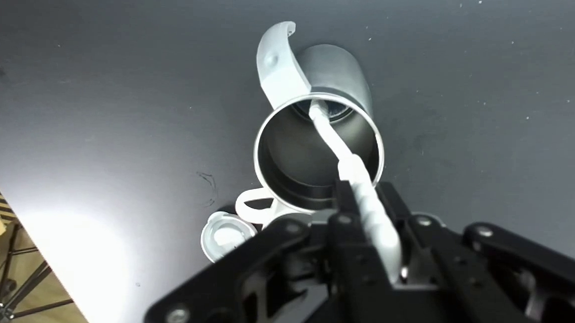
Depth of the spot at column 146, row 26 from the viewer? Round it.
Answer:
~45 centimeters.
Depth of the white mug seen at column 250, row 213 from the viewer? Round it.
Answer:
~42 centimeters.
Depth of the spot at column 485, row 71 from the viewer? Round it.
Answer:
~42 centimeters.
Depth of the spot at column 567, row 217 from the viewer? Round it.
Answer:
~49 centimeters.
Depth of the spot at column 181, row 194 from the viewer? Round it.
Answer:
~54 centimeters.
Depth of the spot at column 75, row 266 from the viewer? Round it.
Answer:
~62 centimeters.
